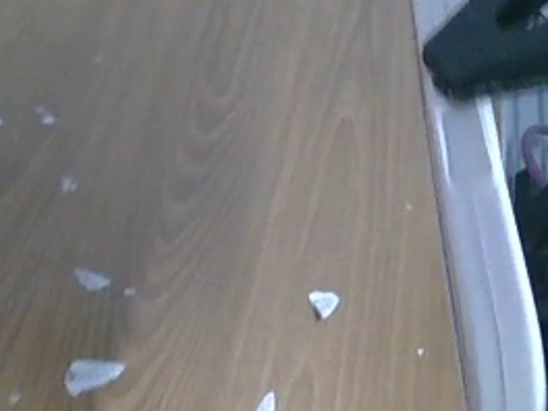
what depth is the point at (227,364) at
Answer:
0.293 m
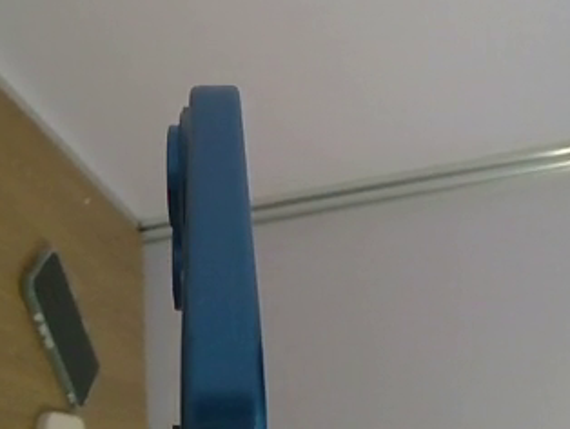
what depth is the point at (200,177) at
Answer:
0.102 m
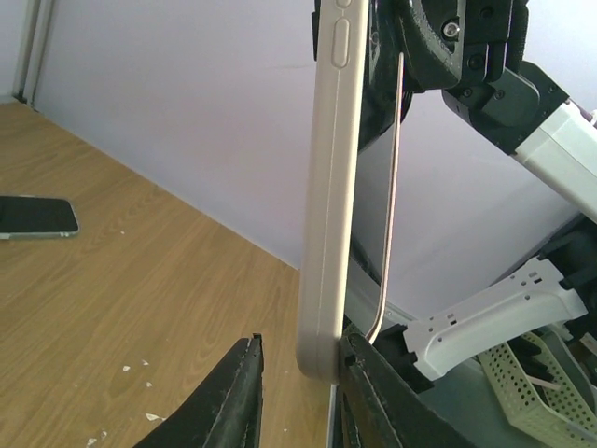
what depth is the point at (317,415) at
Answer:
0.505 m
